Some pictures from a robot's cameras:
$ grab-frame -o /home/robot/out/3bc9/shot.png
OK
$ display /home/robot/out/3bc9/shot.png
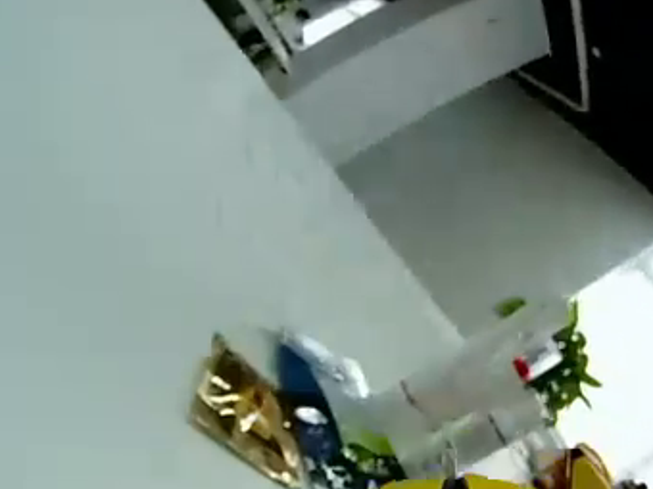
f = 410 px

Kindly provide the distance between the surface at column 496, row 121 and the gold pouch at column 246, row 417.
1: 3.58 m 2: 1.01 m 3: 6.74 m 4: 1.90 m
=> 1: 3.58 m
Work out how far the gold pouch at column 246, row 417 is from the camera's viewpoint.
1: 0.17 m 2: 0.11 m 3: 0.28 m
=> 1: 0.17 m
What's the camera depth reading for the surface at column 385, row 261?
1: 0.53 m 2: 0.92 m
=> 2: 0.92 m
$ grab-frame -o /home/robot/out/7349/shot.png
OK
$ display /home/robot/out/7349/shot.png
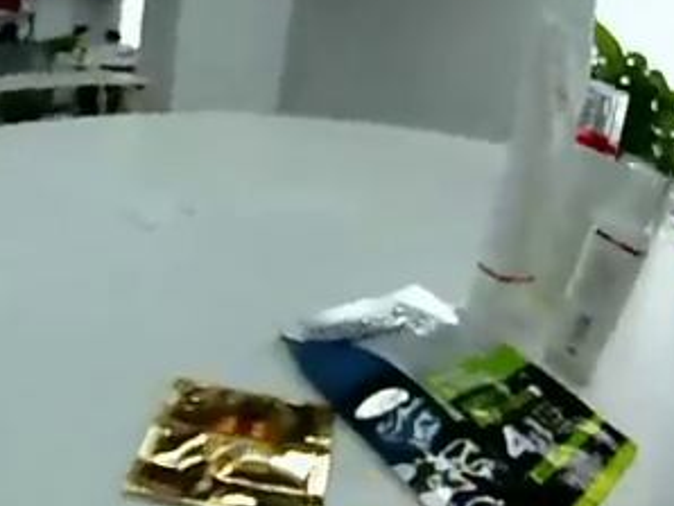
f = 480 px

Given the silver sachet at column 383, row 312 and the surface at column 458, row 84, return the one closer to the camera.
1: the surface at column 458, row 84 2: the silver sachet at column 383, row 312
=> 2: the silver sachet at column 383, row 312
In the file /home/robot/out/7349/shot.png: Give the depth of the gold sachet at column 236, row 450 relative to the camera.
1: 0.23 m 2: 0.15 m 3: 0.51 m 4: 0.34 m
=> 2: 0.15 m
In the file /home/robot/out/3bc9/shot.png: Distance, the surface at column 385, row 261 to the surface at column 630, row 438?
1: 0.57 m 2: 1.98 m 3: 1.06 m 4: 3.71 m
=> 2: 1.98 m
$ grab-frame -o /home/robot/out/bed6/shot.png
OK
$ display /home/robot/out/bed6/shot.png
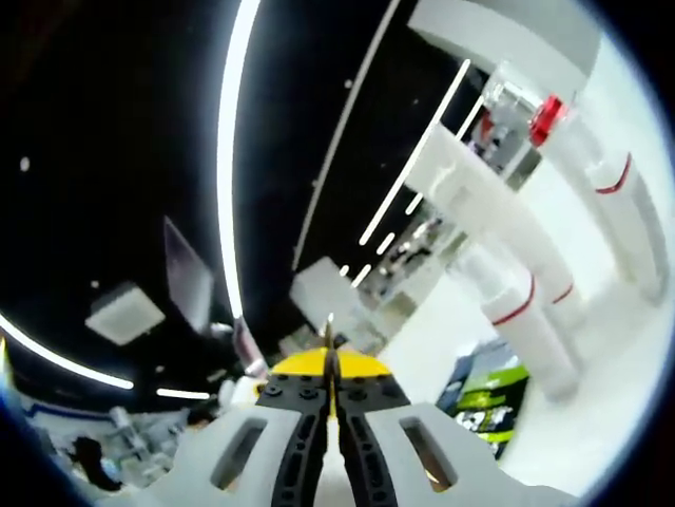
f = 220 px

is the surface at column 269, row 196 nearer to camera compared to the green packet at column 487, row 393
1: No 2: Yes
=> 1: No
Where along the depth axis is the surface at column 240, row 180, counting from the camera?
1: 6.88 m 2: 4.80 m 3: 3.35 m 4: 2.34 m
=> 4: 2.34 m
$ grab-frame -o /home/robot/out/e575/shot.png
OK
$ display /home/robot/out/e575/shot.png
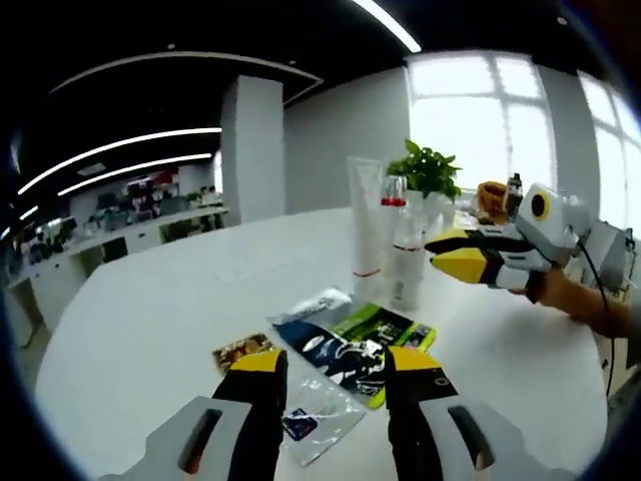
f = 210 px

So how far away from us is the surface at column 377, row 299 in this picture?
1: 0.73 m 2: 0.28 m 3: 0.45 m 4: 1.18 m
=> 2: 0.28 m
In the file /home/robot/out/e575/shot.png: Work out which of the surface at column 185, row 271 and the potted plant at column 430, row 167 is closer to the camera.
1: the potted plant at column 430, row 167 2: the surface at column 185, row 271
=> 2: the surface at column 185, row 271
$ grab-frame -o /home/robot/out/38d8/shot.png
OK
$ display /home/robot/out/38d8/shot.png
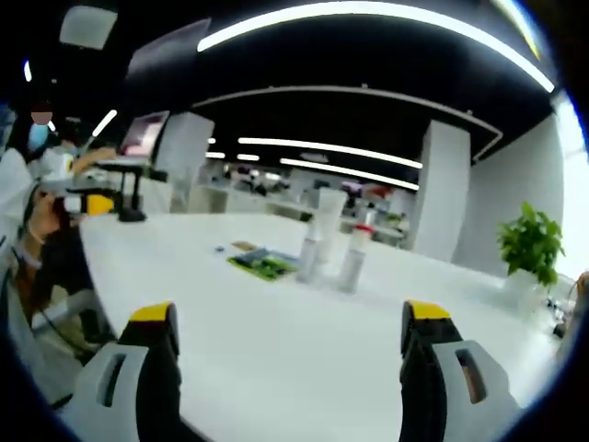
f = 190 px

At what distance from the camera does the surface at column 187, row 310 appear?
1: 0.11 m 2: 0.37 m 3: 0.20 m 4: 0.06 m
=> 3: 0.20 m
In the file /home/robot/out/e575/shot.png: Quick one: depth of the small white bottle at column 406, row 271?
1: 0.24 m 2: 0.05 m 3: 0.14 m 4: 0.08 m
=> 1: 0.24 m
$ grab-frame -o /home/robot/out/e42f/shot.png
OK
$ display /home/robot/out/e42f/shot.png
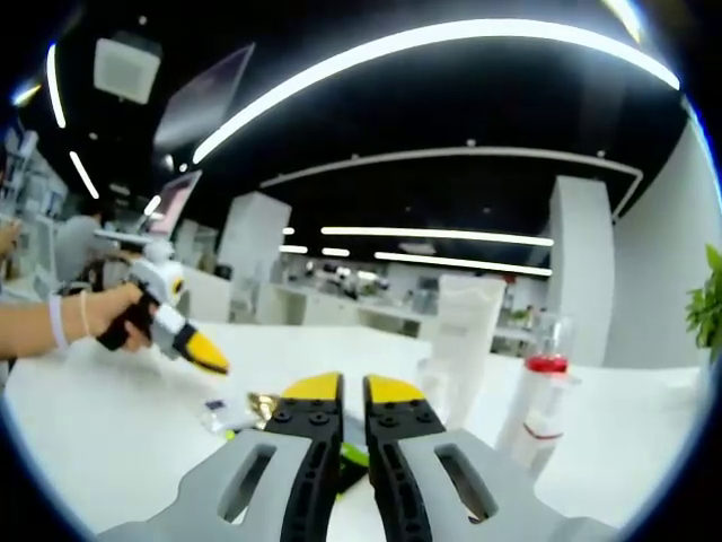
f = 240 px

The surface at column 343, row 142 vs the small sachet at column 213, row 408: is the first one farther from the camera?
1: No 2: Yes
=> 2: Yes
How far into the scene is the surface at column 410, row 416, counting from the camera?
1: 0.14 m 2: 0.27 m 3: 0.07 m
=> 3: 0.07 m
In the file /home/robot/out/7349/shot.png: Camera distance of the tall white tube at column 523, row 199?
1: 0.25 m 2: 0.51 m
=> 1: 0.25 m
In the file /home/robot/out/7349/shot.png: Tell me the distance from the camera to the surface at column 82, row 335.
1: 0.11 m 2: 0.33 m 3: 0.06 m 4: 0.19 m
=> 4: 0.19 m
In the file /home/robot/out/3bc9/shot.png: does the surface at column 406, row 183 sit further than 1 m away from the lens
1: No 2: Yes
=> 2: Yes
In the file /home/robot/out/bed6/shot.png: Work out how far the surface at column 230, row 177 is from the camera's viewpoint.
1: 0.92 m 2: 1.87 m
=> 2: 1.87 m
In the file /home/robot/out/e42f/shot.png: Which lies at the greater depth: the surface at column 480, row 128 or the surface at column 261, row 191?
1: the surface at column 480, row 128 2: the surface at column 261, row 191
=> 2: the surface at column 261, row 191
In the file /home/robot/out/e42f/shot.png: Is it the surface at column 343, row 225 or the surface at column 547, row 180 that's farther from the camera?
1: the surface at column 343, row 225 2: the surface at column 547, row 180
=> 1: the surface at column 343, row 225
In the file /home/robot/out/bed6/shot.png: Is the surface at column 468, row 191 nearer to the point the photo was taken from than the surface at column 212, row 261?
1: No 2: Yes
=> 2: Yes
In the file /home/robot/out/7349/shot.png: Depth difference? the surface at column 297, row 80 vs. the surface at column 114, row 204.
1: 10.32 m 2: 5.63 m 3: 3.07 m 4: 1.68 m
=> 3: 3.07 m
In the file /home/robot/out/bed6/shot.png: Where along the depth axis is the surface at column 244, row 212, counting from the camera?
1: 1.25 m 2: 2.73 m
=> 2: 2.73 m
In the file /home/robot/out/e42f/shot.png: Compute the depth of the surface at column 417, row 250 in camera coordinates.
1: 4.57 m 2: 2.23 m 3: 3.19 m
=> 1: 4.57 m
